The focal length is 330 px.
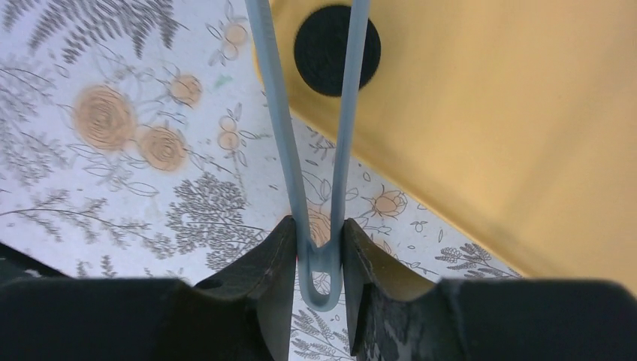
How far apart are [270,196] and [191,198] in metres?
0.05

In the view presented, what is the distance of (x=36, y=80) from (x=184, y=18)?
0.10 meters

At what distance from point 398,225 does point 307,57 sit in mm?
112

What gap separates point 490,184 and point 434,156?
3.8cm

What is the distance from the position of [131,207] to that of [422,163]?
0.19 metres

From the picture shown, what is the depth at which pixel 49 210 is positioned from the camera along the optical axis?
0.21m

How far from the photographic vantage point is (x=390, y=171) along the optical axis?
0.19m

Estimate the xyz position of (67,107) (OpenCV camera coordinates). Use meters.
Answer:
(-0.158, -0.048, 0.200)

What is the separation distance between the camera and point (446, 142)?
18.8cm

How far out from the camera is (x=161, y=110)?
0.645 ft

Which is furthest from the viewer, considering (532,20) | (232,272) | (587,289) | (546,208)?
(546,208)

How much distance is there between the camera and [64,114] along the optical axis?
201 mm

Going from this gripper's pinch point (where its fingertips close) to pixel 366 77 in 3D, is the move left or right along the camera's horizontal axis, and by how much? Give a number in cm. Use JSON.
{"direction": "right", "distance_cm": 2.4}

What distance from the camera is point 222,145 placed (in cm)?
19.9

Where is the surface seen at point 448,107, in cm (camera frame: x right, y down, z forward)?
(7.2, -4.3, 18.4)

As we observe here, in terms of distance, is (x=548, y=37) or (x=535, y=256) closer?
(x=548, y=37)

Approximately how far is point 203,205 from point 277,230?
103mm

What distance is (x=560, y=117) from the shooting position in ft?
0.59

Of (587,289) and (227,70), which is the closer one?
(587,289)

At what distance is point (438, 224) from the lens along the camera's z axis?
0.20 metres

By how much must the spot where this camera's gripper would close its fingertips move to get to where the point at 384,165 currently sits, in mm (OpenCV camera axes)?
(38, -30, 43)

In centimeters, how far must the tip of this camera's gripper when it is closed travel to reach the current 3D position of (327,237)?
5.9

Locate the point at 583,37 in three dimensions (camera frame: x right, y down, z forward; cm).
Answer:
(14.0, -7.9, 17.2)

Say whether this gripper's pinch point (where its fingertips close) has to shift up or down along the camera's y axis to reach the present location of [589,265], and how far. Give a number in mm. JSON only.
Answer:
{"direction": "down", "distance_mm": 32}

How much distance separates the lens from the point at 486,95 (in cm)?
18.1

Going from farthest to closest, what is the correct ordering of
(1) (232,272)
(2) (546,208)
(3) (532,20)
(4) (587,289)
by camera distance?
(2) (546,208) → (3) (532,20) → (1) (232,272) → (4) (587,289)
